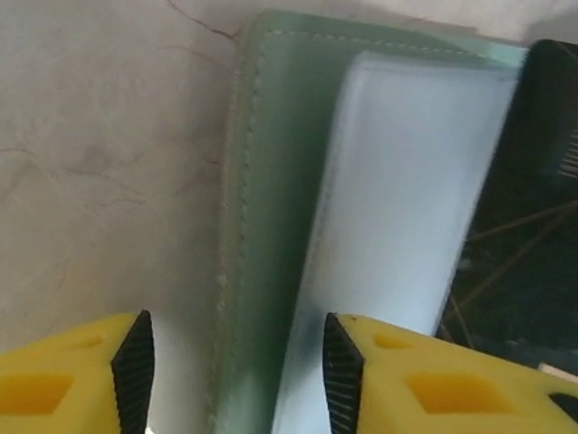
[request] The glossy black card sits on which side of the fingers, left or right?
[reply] right
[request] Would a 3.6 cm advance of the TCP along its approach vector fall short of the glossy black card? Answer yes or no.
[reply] no
